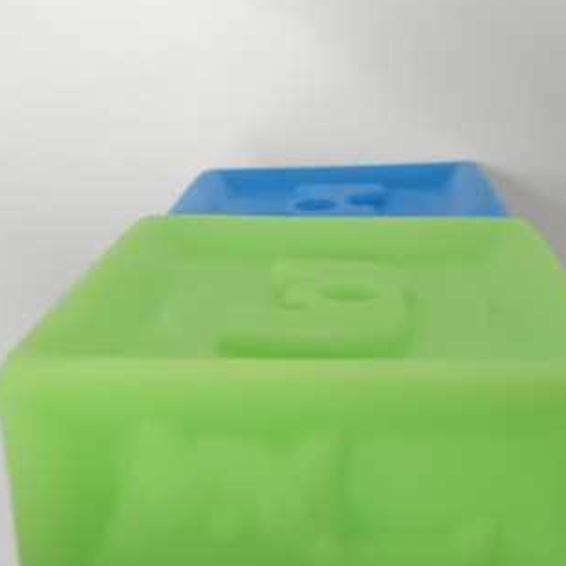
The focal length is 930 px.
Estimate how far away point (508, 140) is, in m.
0.178
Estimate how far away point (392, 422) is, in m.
0.081
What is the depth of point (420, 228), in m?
0.123
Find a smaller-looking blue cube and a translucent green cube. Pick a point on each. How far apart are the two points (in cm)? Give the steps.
Smaller-looking blue cube: pixel (424, 187), depth ≈ 16.4 cm
Translucent green cube: pixel (317, 451), depth ≈ 8.2 cm
Difference in the image plane ≈ 3.4 cm
Depth difference = 16.4 - 8.2 = 8.2 cm
Total distance = √(difference in the image plane² + depth difference²) = √(3.4² + 8.2²) = 8.9 cm
